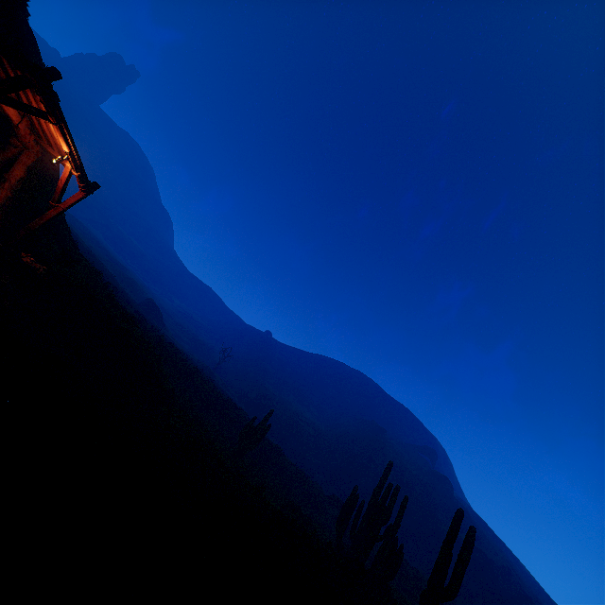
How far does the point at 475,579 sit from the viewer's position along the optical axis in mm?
35312

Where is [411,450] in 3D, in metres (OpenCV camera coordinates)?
(24.25, 32.86, 67.19)

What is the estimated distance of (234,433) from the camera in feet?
91.6

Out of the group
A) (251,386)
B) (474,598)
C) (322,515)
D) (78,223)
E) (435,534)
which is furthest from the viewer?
(78,223)

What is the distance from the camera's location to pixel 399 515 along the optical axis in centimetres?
1416

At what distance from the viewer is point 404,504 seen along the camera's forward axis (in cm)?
1443

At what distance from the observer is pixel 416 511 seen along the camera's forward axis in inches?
1748

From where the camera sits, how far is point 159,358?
1750 centimetres

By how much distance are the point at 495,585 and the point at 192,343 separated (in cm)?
6411

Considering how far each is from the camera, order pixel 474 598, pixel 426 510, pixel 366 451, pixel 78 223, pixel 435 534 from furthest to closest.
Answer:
pixel 78 223 → pixel 366 451 → pixel 426 510 → pixel 435 534 → pixel 474 598

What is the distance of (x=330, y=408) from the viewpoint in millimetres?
76875

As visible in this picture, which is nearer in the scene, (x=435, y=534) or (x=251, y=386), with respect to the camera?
(x=435, y=534)

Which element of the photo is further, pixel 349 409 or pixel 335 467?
pixel 349 409

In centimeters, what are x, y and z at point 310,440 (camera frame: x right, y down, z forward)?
(144, 2461, 5412)

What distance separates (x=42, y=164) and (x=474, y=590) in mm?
53480

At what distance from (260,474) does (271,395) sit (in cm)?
3753

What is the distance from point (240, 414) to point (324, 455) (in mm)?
24014

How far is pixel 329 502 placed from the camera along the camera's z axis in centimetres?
3045

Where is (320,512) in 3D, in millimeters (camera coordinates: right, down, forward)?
(1677, 19132, 27516)

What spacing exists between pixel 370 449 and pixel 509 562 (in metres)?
23.6

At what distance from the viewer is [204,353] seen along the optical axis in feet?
233

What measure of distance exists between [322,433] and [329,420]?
11.4 m

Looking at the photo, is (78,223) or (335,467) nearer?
(335,467)
